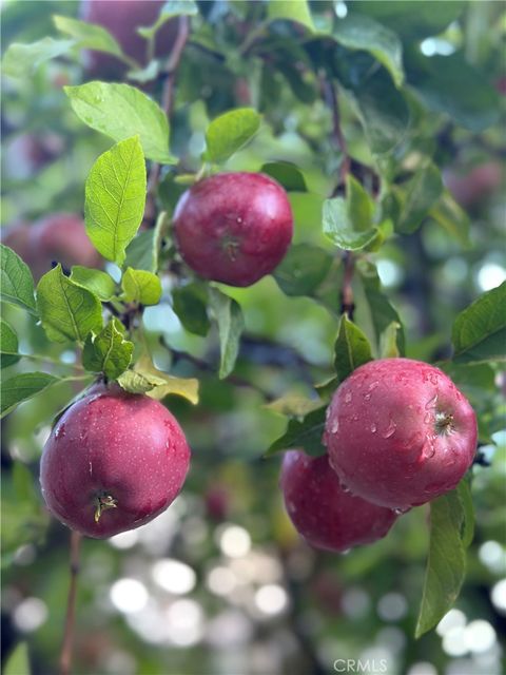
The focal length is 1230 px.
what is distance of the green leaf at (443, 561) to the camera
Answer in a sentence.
Seen from the camera, the green leaf at (443, 561) lies at a depth of 59.2 centimetres.
